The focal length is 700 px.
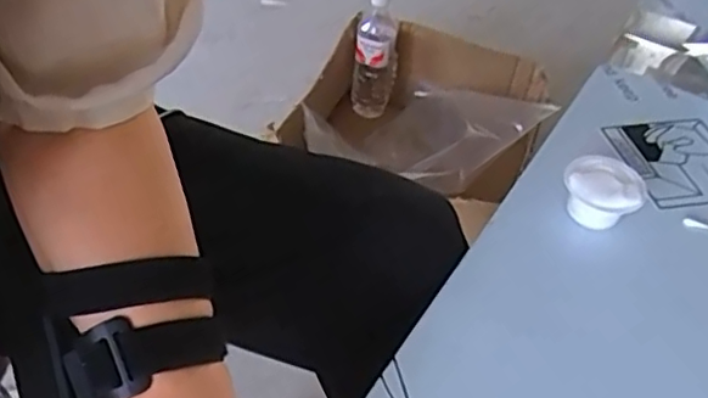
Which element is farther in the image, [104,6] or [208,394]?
[208,394]

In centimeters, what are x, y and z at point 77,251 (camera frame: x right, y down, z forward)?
(-12.4, 2.3, 30.8)

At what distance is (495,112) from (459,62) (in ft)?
0.429

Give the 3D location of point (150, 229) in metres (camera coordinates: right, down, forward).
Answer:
(-0.093, 0.014, 0.316)

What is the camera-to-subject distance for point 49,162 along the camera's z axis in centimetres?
31.0

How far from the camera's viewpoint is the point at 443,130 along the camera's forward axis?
1193 mm

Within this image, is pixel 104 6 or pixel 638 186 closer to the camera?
pixel 104 6

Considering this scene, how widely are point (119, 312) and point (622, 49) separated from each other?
0.581 meters

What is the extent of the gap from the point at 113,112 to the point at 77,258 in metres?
0.067

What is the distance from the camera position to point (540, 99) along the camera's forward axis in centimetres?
117.0

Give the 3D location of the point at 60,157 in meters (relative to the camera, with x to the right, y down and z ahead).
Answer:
(-0.132, -0.019, 0.309)

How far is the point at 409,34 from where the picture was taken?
1266mm

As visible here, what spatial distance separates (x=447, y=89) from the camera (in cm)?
125.8

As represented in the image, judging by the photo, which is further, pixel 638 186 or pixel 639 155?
pixel 639 155

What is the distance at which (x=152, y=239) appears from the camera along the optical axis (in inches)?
12.41

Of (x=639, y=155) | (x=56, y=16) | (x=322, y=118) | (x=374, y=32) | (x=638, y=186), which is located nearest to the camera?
(x=56, y=16)

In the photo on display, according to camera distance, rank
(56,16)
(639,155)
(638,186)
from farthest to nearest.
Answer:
(639,155) → (638,186) → (56,16)

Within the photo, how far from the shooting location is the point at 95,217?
30.7 centimetres

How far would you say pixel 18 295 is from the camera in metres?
0.347

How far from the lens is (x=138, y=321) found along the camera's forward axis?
30.6 cm

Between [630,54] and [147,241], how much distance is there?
554 millimetres

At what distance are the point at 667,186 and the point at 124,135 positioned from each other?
40.9 centimetres

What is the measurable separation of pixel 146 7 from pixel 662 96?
0.487m
